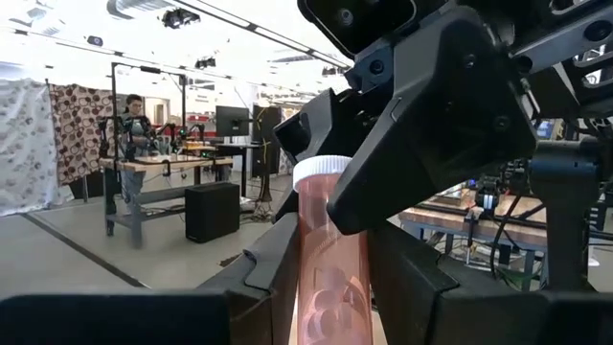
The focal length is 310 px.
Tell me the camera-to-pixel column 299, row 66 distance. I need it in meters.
Approximately 5.81m.

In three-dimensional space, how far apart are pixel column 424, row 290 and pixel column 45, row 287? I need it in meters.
3.10m

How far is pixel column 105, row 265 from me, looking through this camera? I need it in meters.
Approximately 2.67m.

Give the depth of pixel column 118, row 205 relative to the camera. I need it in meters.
Around 3.49m.

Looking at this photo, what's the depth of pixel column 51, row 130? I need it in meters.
Around 4.00m.

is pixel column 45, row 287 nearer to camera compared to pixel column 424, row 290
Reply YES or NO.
NO

